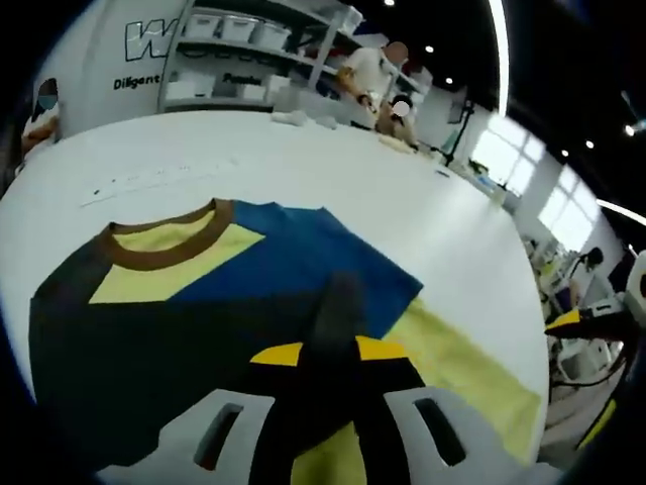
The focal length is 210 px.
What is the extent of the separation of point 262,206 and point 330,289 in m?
0.123

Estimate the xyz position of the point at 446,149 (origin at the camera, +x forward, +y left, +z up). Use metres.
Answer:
(1.574, -1.062, 0.828)

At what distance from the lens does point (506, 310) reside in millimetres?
220

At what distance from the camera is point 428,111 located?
4281 mm

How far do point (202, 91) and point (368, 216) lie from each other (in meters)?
2.086

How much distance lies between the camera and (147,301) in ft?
0.326

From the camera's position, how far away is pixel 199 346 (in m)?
0.096

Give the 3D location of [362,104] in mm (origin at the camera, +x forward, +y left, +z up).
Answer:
(1208, -235, 914)

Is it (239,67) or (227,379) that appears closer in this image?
(227,379)

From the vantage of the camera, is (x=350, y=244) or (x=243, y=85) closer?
(x=350, y=244)

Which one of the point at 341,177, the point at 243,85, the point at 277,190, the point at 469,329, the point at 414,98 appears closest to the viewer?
the point at 469,329

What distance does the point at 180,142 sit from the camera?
314 mm

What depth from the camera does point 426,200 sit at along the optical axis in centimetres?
45.8

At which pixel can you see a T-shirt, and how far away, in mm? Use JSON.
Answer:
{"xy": [303, 258], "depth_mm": 181}

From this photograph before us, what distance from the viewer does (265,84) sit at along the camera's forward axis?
173.2 centimetres

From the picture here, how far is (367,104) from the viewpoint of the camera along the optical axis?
119.3cm

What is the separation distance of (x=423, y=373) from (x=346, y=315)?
77 mm

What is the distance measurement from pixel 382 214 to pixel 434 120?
5.628m
